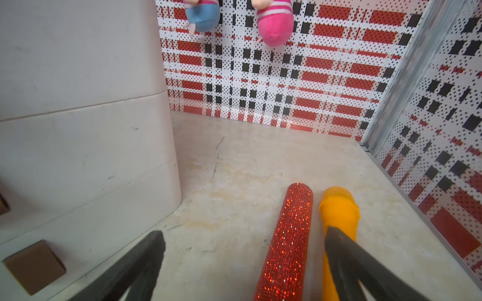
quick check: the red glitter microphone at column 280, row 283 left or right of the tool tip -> right
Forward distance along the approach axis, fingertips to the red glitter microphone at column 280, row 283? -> 2.2 cm
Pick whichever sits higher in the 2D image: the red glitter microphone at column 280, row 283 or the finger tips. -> the finger tips
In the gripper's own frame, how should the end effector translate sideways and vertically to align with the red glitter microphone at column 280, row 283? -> 3.3 cm to the right, then 8.1 cm down
